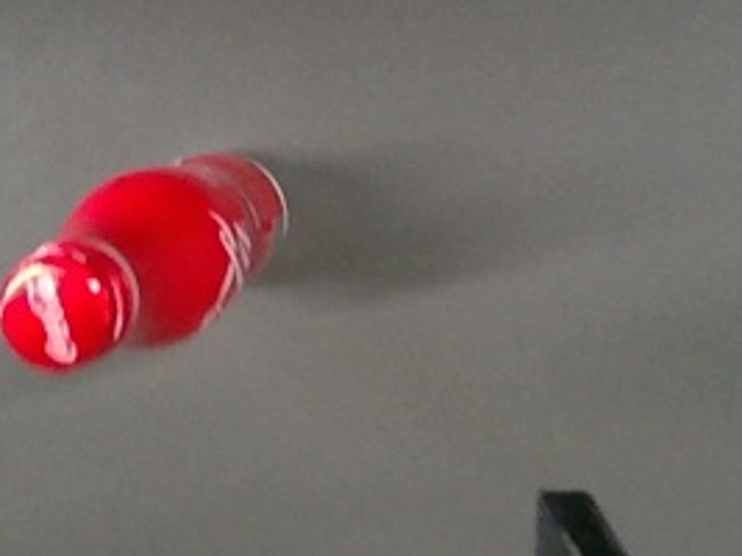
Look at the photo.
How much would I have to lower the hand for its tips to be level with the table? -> 25.5 cm
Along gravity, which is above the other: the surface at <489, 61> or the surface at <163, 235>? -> the surface at <163, 235>
